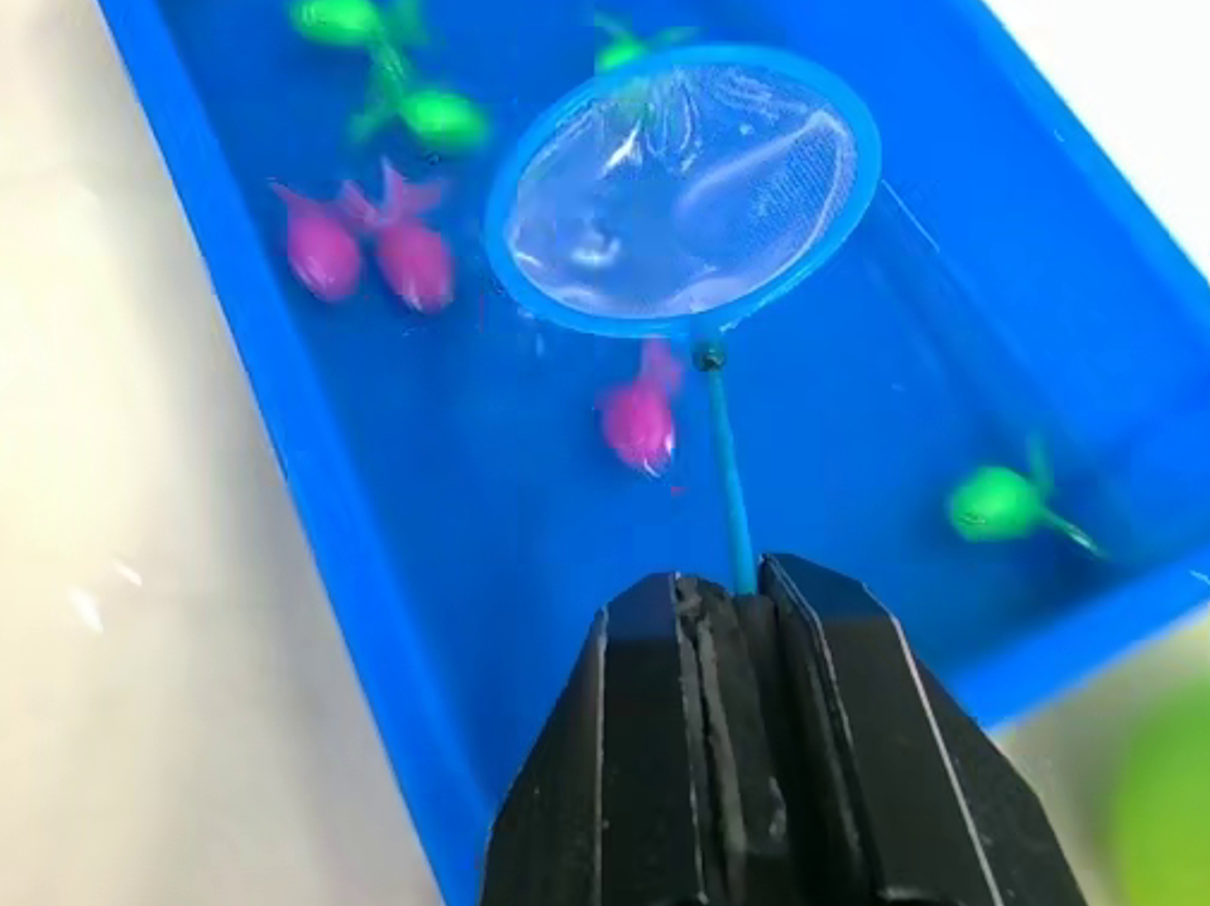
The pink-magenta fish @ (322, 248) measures 0.015 m across.
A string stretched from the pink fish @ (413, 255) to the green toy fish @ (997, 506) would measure 0.154 m.
